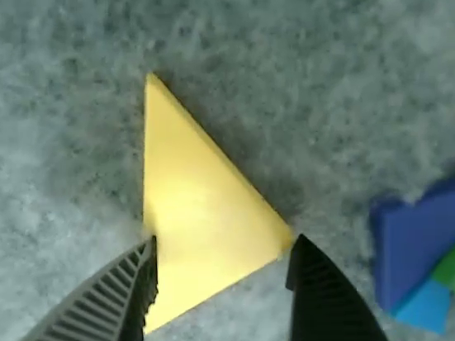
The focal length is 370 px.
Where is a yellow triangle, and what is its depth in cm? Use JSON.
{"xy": [217, 230], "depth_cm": 12.8}
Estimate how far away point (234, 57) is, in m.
0.105
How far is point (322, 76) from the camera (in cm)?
11.1
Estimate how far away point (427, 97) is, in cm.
11.7
